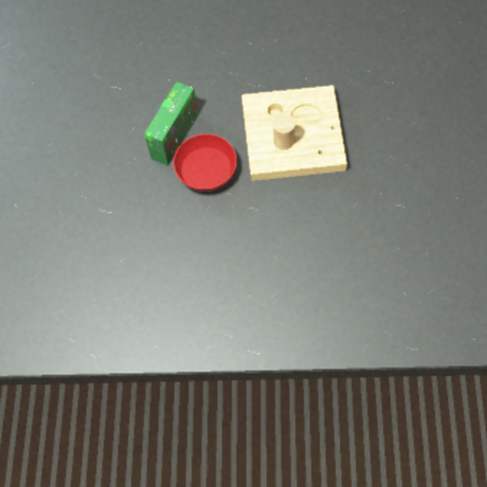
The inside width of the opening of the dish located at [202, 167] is 2.7 inches.
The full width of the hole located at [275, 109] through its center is 0.7 inches.
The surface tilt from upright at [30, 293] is 90°.
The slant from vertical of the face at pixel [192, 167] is 90°.
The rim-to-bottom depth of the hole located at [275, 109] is 0.6 inches.
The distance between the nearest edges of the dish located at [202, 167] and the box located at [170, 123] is 0.3 inches.
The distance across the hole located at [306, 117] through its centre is 1.5 inches.
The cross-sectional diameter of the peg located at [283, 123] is 1.0 inches.
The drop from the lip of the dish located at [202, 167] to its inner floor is 0.7 inches.
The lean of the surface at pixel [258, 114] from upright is 90°.
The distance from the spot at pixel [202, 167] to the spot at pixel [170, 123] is 2.6 inches.
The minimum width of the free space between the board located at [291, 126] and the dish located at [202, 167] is 0.6 inches.
